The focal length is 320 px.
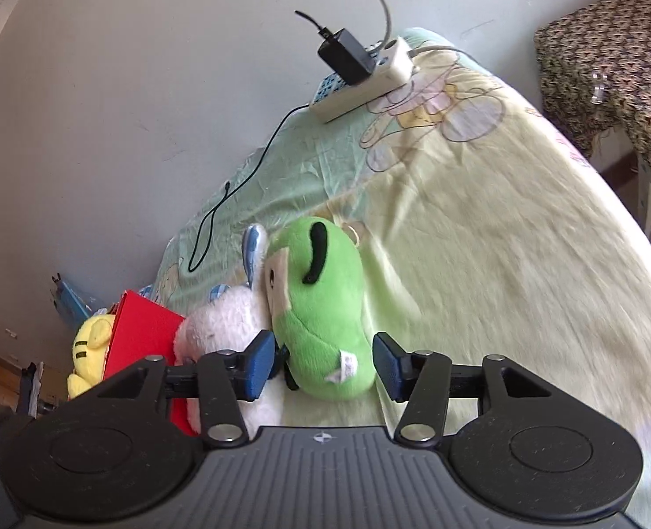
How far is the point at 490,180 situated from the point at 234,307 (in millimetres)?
203

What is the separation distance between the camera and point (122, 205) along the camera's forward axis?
69.0 centimetres

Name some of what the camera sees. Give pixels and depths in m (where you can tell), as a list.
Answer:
- patterned stool (609,60)
- red box (143,337): 0.293 m
- yellow plush (88,349): 0.248 m

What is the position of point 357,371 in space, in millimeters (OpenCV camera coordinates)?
(19, 63, 185)

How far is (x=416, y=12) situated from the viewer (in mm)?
425

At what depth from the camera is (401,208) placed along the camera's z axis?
10.41 inches

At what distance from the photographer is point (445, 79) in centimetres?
30.4

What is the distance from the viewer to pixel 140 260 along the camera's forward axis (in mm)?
841

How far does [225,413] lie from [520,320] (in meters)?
0.16

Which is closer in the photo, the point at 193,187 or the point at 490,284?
the point at 490,284

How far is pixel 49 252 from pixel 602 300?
1.21m

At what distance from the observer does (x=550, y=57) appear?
0.38m

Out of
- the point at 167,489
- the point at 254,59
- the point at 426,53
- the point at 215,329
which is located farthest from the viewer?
the point at 254,59

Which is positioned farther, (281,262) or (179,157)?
(179,157)

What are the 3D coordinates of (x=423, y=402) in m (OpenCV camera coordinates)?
(0.022, 0.032, 0.068)

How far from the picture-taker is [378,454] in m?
0.05

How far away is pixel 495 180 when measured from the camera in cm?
20.9

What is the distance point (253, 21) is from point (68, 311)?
108.1 cm
